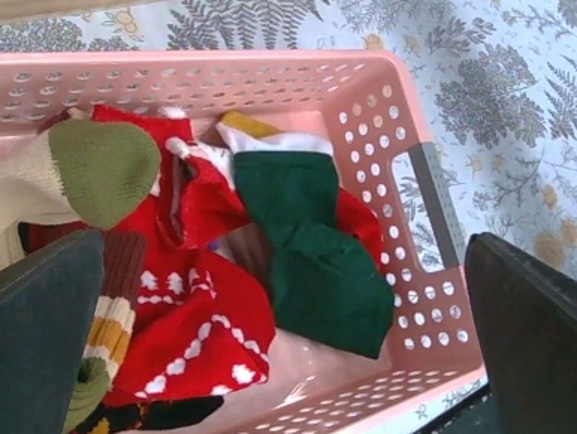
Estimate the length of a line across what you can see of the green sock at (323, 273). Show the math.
Real size ≈ 12.9 cm
Endpoints: (287, 151), (347, 350)
Size in pixels = √((347 − 287)² + (350 − 151)²) = 208 px
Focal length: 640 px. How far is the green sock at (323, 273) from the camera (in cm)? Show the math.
Distance = focal length × real size / size in pixels = 640 × 12.9 / 208 = 39.7 cm
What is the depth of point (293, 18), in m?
0.498
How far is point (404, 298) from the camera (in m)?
0.425
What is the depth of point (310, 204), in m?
0.400
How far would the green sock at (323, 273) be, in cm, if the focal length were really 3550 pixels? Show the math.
Distance = focal length × real size / size in pixels = 3550 × 12.9 / 208 = 220.2 cm
